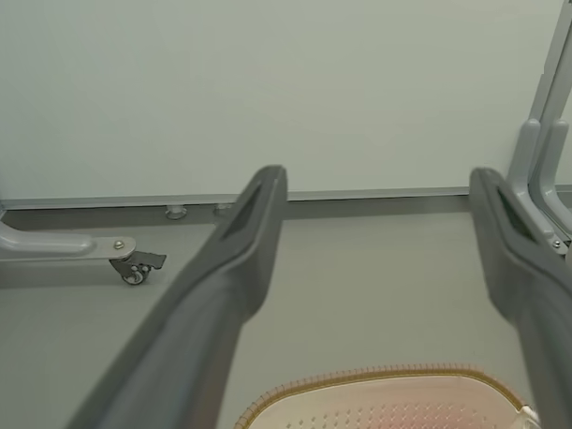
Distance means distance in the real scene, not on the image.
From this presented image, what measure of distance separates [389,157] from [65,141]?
0.55 metres

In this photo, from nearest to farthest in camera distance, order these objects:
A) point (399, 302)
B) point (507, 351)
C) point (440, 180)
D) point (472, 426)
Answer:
1. point (472, 426)
2. point (507, 351)
3. point (399, 302)
4. point (440, 180)

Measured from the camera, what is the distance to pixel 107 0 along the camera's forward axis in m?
0.65

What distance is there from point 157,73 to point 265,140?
0.20 metres

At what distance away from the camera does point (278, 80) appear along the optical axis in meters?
0.74

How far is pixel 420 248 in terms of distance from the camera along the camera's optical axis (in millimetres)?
865

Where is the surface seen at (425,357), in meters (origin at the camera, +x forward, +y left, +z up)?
(0.678, -0.206, -0.211)

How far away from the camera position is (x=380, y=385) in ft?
1.61

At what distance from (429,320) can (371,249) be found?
7.27 inches

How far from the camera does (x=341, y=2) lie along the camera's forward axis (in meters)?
0.67

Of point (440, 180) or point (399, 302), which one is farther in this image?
point (440, 180)

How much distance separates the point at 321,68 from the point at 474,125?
12.54 inches

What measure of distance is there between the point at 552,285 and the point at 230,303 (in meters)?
0.05

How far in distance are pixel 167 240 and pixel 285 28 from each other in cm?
43.8

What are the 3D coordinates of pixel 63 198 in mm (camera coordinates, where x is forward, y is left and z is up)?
(842, 373, 31)

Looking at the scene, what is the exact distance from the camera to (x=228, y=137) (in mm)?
798

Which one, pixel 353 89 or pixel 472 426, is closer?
pixel 472 426

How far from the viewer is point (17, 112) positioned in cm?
74.6

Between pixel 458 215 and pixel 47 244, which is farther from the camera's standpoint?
pixel 458 215

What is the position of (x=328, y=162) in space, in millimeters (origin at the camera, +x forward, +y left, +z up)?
(843, -78, 96)

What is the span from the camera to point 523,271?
7.6 centimetres

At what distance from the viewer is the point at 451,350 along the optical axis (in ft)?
2.24

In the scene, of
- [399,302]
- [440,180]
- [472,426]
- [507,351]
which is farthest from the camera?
[440,180]
